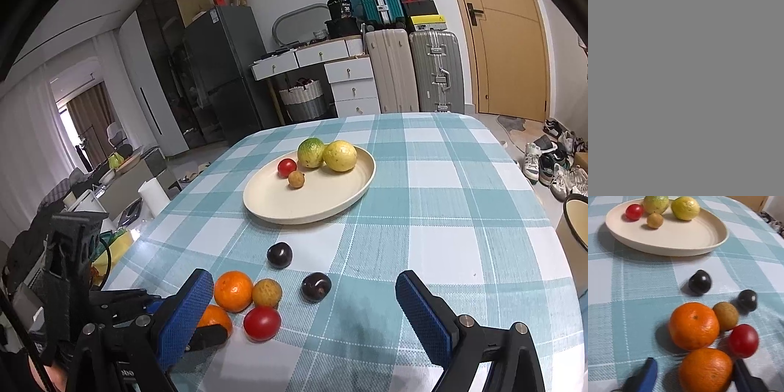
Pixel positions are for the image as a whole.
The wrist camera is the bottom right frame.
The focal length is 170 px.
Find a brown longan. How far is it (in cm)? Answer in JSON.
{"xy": [726, 315], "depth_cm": 15.2}
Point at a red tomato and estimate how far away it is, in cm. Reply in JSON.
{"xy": [743, 341], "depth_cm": 14.1}
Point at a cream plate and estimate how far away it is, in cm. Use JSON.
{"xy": [699, 236], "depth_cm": 25.9}
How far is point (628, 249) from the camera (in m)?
0.20
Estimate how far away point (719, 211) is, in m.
0.38
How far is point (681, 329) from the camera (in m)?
0.13
